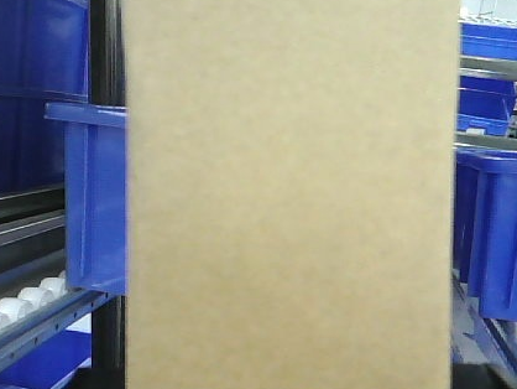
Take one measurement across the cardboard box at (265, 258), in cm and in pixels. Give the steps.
Physical size ≈ 4.5 cm
Edges: (129, 258), (450, 258)
Apparent size = 450 − 129 = 321 px
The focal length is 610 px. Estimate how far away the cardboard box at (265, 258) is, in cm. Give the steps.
Distance from the camera = focal length × physical size / apparent size = 610 × 4.5 / 321 = 8.6 cm
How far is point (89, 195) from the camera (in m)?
0.588
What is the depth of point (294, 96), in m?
0.084
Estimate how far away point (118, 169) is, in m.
0.575
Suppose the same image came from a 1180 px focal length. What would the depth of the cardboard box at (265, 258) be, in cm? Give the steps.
Distance from the camera = focal length × physical size / apparent size = 1180 × 4.5 / 321 = 16.5 cm
